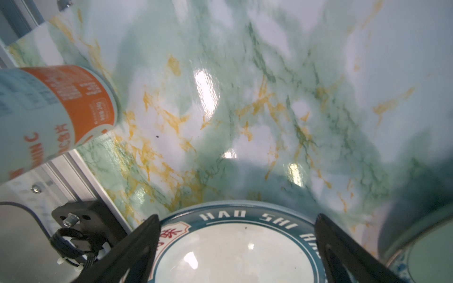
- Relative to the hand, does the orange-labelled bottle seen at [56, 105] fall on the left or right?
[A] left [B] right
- [A]
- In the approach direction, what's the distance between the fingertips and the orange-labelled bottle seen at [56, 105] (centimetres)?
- 1.0 centimetres.
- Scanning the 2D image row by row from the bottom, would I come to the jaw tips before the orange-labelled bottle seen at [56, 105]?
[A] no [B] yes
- [B]
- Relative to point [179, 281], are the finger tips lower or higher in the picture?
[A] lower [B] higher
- [B]
